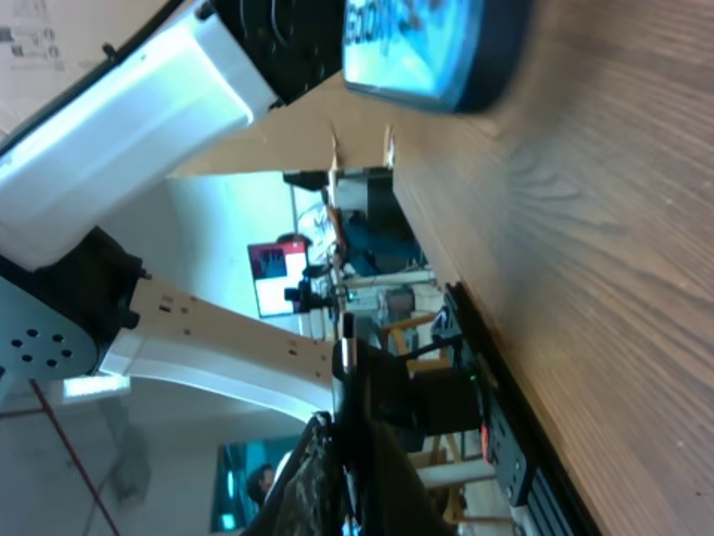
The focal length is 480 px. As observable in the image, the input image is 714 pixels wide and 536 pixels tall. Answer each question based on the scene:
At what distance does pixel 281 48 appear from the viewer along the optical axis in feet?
0.738

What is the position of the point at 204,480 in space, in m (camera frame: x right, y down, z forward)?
(-1.485, 2.067, 4.711)

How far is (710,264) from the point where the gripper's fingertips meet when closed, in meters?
0.208

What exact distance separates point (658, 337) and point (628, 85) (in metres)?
0.138

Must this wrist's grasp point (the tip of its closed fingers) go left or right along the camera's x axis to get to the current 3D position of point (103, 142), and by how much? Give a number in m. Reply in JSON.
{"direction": "left", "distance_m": 0.131}

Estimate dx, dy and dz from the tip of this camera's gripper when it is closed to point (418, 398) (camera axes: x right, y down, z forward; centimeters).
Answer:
(5.6, 8.6, 35.3)

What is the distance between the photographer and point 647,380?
26.8 centimetres

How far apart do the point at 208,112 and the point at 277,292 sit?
3624mm

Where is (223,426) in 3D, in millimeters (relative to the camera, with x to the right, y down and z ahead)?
(-1307, 1557, 4757)

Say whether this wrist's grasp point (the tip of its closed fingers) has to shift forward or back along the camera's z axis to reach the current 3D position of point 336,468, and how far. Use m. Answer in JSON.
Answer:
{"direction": "back", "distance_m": 0.023}

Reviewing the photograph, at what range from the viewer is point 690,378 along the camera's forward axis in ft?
0.777

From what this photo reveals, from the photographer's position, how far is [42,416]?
157.17 inches

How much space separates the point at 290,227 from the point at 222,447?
2292 mm

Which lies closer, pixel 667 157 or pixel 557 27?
pixel 667 157

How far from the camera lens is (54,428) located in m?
4.099

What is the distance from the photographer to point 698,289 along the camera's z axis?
8.95 inches

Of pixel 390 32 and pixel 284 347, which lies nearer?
pixel 390 32

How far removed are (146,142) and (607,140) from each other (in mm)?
261

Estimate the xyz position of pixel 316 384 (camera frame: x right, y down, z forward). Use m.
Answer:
(-0.033, 0.093, 0.388)

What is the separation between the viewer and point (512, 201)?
0.420 meters

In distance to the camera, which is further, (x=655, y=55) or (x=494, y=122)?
(x=494, y=122)

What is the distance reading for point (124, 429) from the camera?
469.0 cm

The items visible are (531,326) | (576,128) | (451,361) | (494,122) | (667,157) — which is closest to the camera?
(667,157)

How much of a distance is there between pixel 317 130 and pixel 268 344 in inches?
22.53

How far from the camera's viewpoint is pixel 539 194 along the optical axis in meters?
0.371

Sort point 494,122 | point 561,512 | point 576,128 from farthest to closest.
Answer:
point 494,122, point 561,512, point 576,128

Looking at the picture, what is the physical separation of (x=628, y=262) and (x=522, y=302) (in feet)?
0.487
